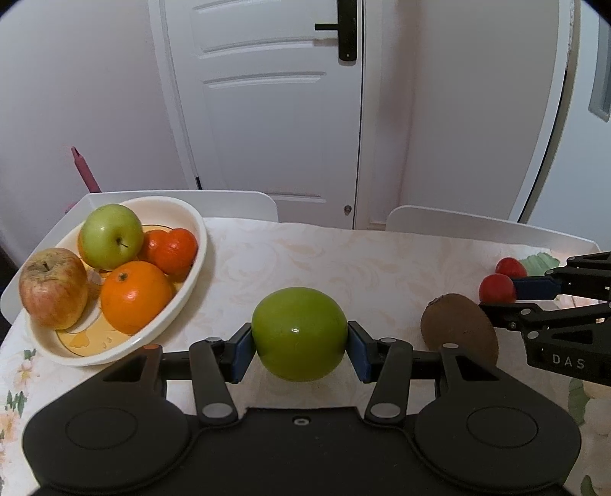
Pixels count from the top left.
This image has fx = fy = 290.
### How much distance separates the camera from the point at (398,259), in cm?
Around 24.4 cm

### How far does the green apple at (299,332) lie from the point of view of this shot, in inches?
Around 4.9 in

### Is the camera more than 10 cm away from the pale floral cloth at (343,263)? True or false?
True

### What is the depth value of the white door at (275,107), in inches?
Around 39.3 in

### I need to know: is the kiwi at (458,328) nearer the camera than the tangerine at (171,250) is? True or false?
True

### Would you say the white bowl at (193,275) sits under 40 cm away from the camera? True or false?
True

